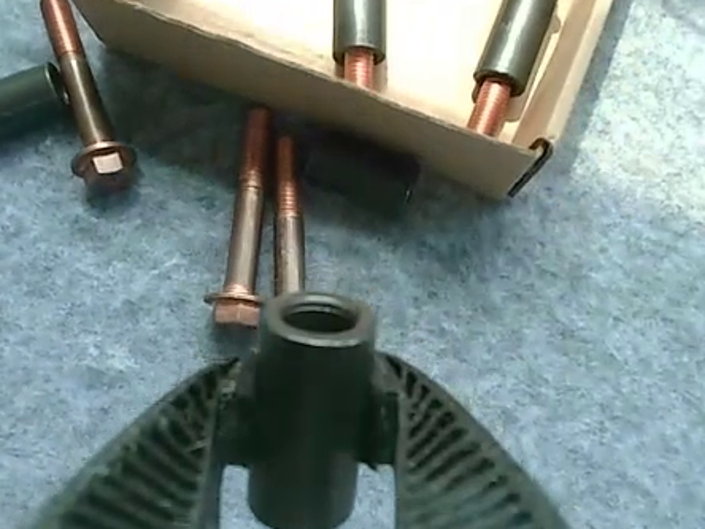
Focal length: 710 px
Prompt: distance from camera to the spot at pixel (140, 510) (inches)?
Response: The z-distance from the camera to the spot at pixel (140, 510) is 3.4 inches.

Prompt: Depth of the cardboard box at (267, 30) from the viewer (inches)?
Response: The range from the camera to the cardboard box at (267, 30) is 9.7 inches.

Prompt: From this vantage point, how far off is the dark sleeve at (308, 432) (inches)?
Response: The range from the camera to the dark sleeve at (308, 432) is 4.3 inches.

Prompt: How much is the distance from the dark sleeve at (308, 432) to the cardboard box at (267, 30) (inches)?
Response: Straight-line distance, the dark sleeve at (308, 432) to the cardboard box at (267, 30): 6.9 inches.

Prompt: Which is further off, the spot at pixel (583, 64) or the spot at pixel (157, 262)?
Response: Between the spot at pixel (583, 64) and the spot at pixel (157, 262), the greater distance from the camera belongs to the spot at pixel (157, 262).

